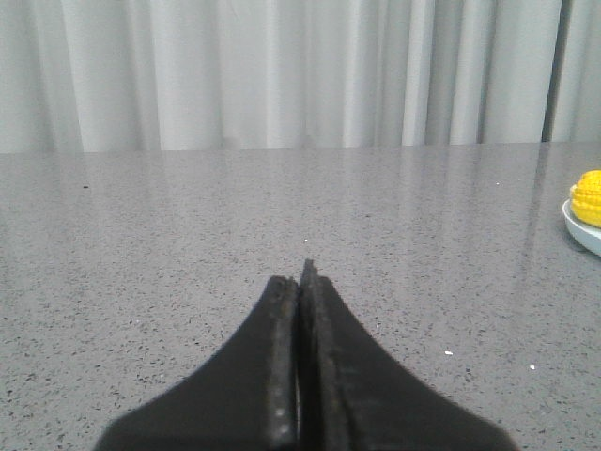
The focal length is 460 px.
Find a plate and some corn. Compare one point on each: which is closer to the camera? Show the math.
Plate: at (585, 234), depth ≈ 37.6 cm
Corn: at (585, 193), depth ≈ 41.6 cm
Comparison: 37.6 < 41.6
Answer: plate
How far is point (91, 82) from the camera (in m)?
0.741
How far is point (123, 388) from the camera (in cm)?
24.0
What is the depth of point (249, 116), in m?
0.789
